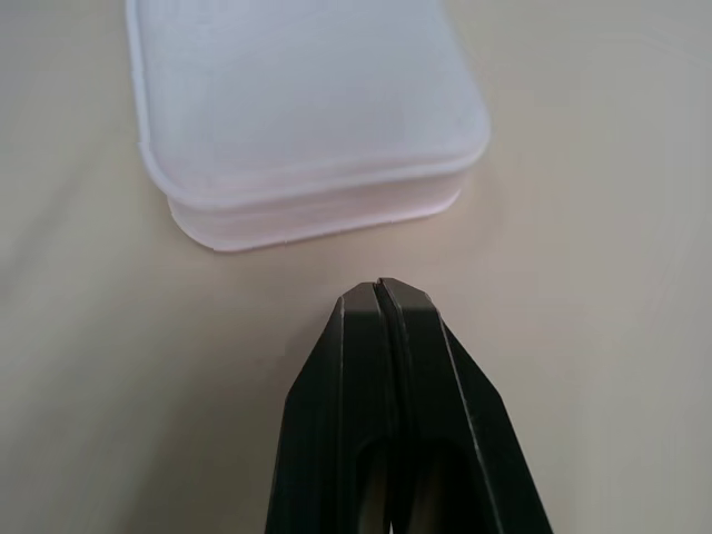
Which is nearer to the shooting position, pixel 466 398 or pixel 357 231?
pixel 466 398

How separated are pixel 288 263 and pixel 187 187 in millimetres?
31

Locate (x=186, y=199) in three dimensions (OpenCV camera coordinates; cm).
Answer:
(-3.3, -1.4, 8.9)

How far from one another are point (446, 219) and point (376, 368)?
2.55 inches

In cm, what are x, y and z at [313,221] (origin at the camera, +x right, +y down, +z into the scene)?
(-0.9, -1.1, 10.4)

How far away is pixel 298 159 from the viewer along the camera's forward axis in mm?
92

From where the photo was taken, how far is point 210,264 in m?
0.107

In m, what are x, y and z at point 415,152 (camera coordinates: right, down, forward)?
(0.014, -0.025, 0.095)

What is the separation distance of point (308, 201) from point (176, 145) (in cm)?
3.0

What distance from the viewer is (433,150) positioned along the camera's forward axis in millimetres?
95

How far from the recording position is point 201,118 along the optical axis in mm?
96

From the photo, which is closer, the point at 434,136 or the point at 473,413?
the point at 473,413

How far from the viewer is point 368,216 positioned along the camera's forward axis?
0.360 feet

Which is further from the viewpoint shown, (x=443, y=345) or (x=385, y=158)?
(x=385, y=158)

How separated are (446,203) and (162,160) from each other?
0.225ft

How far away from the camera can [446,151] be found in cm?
9.6

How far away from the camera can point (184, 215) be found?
9.8 cm

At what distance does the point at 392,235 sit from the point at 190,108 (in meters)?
0.056

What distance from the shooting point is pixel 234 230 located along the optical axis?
0.100 meters

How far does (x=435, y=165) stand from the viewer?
0.097 metres
